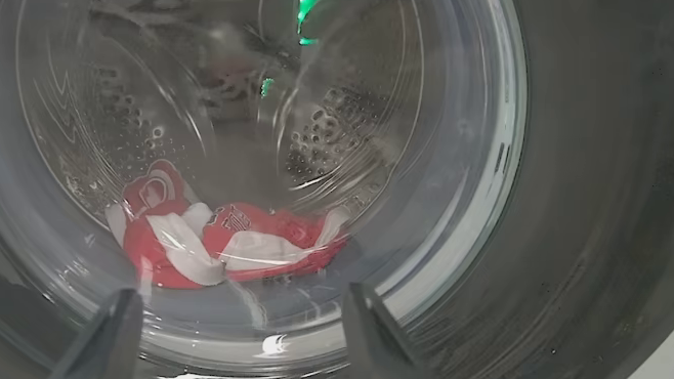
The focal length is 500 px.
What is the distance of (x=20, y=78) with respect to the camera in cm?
29.1

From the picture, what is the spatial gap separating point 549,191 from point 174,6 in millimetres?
249

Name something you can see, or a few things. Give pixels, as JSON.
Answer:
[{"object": "washing machine door", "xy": [259, 161]}]

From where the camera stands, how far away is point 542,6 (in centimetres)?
28.1

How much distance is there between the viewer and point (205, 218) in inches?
15.59

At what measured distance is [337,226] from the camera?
394mm

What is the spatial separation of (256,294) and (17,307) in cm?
16.9

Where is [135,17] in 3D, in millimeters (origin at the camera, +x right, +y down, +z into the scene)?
(-126, -108, 311)

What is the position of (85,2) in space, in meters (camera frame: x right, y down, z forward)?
(-0.150, -0.113, 0.292)

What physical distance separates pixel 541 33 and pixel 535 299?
0.15 metres

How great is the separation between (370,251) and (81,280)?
8.21 inches

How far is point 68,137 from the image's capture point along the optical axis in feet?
1.09

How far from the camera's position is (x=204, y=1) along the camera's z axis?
0.31 metres

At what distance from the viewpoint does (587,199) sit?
11.71 inches

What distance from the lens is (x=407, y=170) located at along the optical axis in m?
0.36
